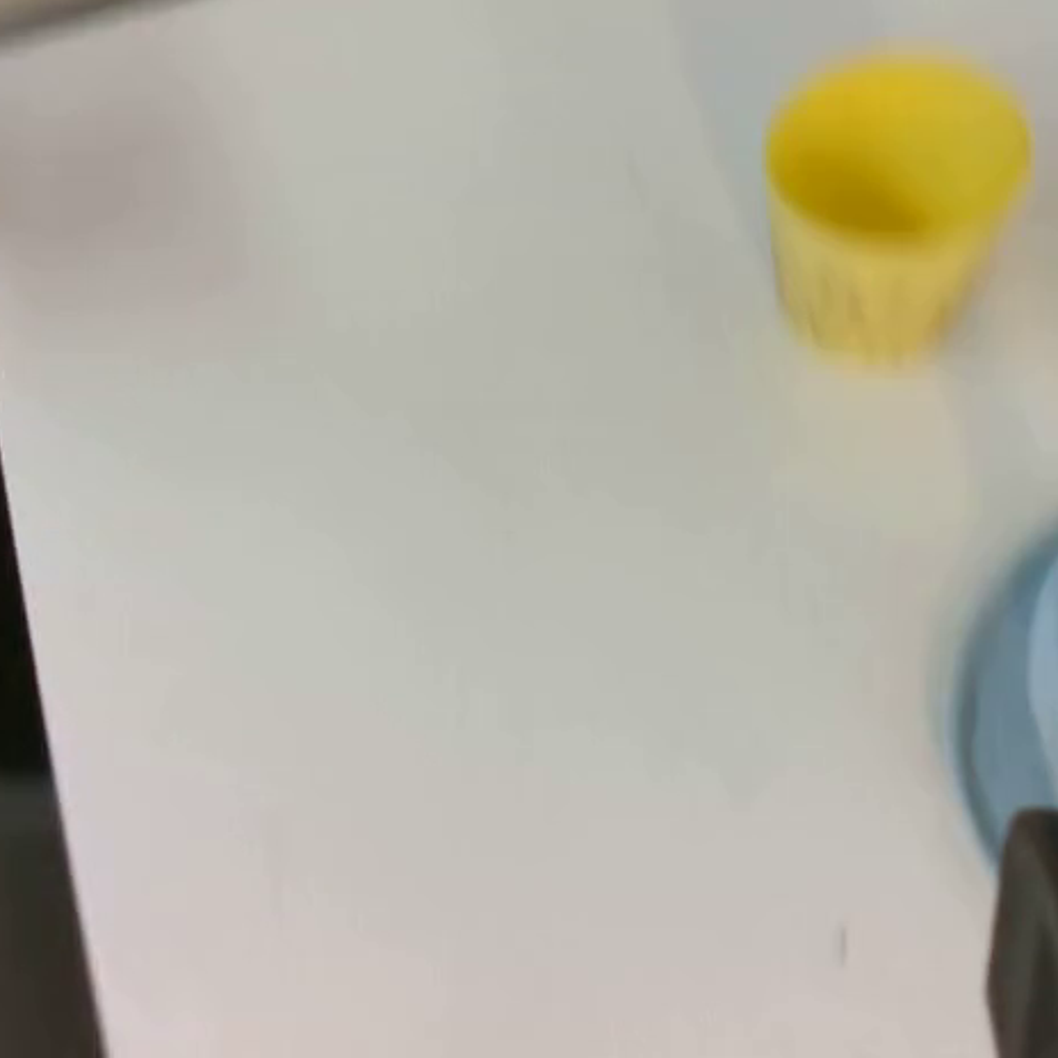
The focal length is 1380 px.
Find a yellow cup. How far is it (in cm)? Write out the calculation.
Pixel: (899, 156)
Edge pixels: (805, 334), (946, 60)
Span in pixels = sqrt((946 - 805)**2 + (334 - 60)**2) = 308 px
Physical span ~ 9.4 cm
Distance = focal length * physical span / span in pixels = 1380 * 9.4 / 308 = 42.1 cm
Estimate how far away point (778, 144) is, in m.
0.432
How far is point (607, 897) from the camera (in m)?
0.406
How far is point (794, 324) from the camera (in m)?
0.476
